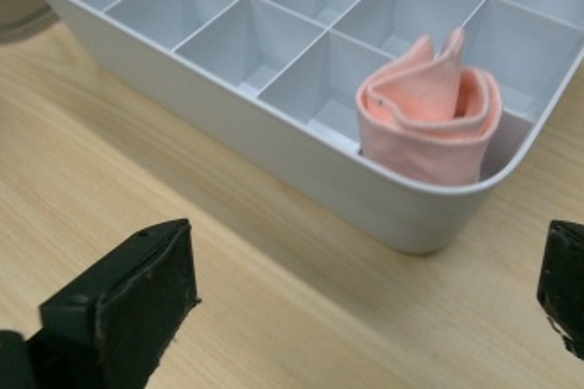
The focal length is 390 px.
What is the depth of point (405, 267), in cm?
21.1
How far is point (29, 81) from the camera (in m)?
0.285
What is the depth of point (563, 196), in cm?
23.2
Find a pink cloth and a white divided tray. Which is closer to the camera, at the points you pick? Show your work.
Pink cloth: at (429, 99), depth ≈ 18.8 cm
White divided tray: at (255, 63), depth ≈ 28.2 cm
Compare the depths: 18.8 < 28.2
Closer: pink cloth
